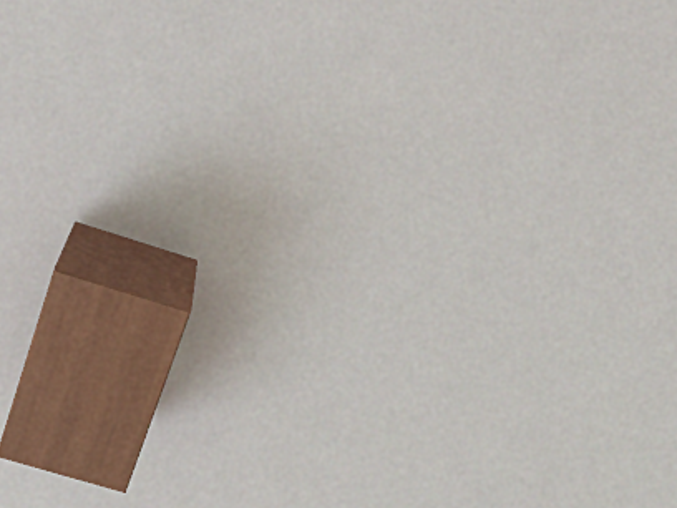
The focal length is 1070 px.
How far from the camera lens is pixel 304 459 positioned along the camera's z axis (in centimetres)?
25.8

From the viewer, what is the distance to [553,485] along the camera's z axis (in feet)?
0.87

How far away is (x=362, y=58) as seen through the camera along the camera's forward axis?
8.73 inches

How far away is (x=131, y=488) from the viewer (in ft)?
0.84

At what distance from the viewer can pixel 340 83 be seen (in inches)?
8.80

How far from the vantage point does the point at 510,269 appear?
0.24 meters

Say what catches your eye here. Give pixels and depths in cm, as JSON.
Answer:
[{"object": "block", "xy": [98, 357], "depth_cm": 21.4}]

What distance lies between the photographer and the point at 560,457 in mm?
263
